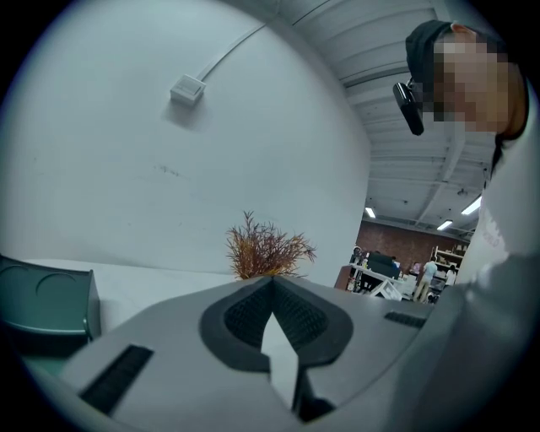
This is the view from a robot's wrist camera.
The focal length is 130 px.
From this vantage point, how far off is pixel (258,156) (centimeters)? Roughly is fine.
approx. 49 cm

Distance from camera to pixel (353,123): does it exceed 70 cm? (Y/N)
Y

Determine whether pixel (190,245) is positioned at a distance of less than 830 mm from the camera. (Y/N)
Y

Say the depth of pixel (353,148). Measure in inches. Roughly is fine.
approx. 42 in

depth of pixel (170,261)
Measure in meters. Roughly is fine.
approx. 0.35 m

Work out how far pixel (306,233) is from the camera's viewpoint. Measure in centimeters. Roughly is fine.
approx. 76 cm

